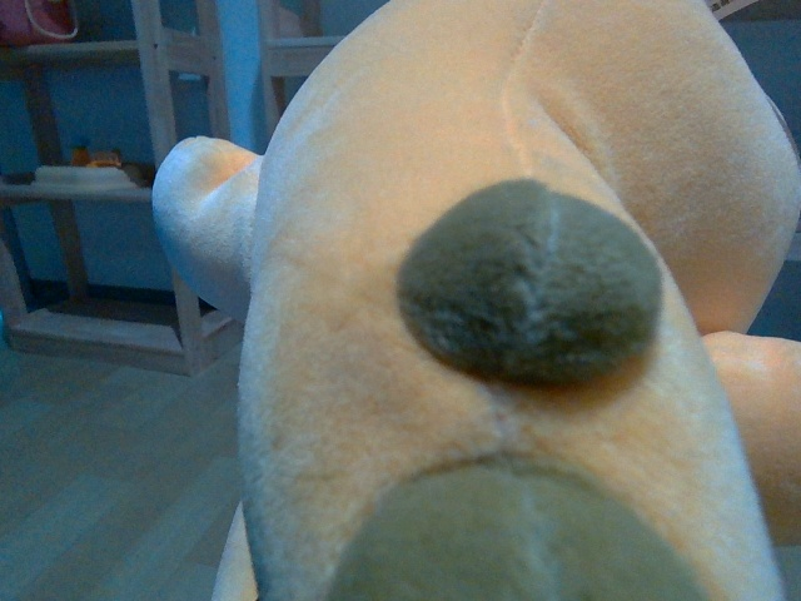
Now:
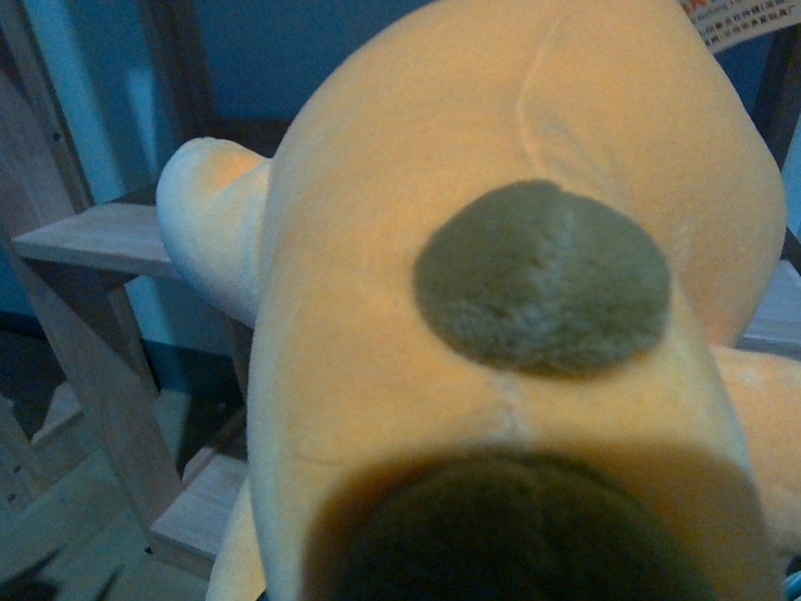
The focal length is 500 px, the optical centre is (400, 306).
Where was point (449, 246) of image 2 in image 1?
moved
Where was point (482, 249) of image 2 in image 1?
moved
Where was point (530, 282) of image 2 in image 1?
moved
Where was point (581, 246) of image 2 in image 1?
moved
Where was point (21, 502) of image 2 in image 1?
out of view
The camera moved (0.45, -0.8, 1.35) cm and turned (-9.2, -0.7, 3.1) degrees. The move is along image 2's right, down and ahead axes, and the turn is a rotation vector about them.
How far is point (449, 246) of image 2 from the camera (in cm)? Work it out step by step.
In image 1: it moved, so can't triangulate
Estimated depth ~ 7.1 cm
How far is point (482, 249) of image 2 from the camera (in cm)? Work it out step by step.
In image 1: it moved, so can't triangulate
Estimated depth ~ 6.9 cm
